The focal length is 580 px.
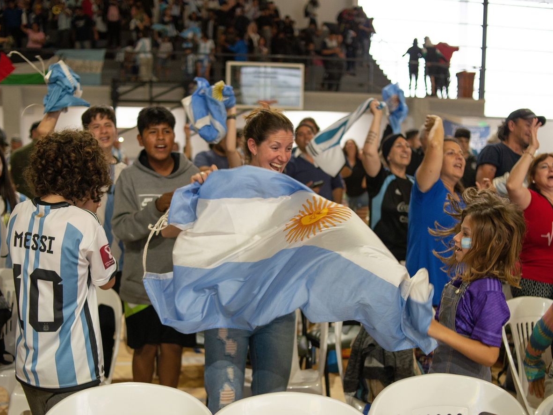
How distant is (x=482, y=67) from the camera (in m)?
14.4

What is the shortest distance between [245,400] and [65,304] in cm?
69

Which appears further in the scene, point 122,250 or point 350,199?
point 350,199

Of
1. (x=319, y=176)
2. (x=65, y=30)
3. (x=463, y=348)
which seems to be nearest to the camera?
(x=463, y=348)

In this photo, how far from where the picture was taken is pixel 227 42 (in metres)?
12.4

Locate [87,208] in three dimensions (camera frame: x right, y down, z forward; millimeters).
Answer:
(-683, 5, 2113)

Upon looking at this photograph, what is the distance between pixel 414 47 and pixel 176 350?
35.1 ft

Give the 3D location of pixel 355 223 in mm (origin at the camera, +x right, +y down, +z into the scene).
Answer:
(276, 57, 2053)

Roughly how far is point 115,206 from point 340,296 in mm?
1274

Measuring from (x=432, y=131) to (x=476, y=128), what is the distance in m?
7.79

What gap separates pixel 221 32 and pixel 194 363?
9715 mm

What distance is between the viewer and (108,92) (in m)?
11.4

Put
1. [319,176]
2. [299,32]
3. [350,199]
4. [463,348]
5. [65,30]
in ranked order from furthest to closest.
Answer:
[299,32] > [65,30] > [350,199] > [319,176] > [463,348]

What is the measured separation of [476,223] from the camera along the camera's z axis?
6.57ft

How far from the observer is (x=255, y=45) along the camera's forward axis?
1255 cm

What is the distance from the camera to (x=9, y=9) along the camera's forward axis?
10.9 m

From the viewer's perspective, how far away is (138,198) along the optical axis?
2656 millimetres

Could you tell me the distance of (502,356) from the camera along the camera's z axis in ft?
12.2

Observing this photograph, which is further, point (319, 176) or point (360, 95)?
point (360, 95)

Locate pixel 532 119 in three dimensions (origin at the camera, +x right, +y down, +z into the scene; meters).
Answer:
(1.52, -0.53, 3.48)

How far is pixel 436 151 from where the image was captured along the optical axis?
2.83 metres

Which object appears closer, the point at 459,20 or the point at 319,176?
the point at 319,176

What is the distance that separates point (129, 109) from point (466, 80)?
7598 mm
